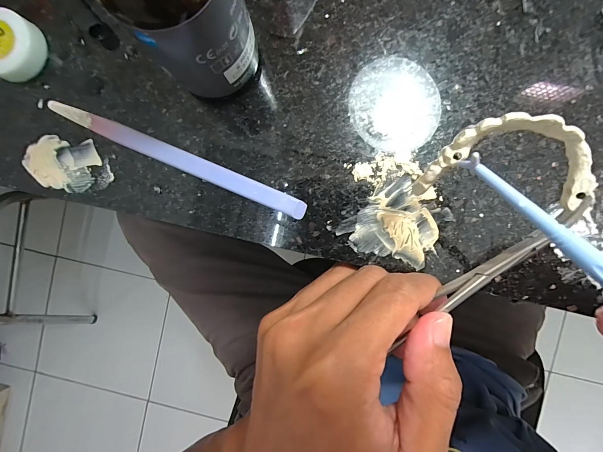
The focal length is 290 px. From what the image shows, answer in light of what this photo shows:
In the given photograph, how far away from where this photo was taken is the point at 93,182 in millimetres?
153

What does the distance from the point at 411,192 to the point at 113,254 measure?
44.16 inches

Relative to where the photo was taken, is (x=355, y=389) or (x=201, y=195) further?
(x=201, y=195)

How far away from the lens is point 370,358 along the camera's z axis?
0.333 feet

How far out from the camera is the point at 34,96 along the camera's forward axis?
6.01 inches

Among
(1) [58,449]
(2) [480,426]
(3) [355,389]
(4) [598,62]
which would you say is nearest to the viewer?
(3) [355,389]

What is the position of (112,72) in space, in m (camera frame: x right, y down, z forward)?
(-0.098, -0.079, 0.150)

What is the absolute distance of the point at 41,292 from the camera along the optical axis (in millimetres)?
890

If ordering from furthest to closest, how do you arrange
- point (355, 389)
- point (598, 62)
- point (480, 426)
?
point (480, 426), point (598, 62), point (355, 389)

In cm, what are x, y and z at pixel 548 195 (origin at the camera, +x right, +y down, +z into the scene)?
(12.0, -1.5, 14.0)

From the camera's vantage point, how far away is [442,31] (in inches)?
5.56

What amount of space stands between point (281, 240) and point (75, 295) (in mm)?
1129

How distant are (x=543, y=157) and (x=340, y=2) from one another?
12.5cm

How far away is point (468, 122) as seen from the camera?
0.464ft

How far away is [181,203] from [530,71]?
0.18 meters

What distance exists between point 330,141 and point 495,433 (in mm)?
301

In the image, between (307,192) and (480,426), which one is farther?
(480,426)

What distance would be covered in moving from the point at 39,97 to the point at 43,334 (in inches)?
46.43

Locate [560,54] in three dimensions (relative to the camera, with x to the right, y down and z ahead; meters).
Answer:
(0.123, -0.082, 0.138)

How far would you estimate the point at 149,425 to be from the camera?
3.191 ft

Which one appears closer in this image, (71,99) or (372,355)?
(372,355)

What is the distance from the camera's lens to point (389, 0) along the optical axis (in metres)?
0.14

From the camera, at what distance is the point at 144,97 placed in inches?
5.88
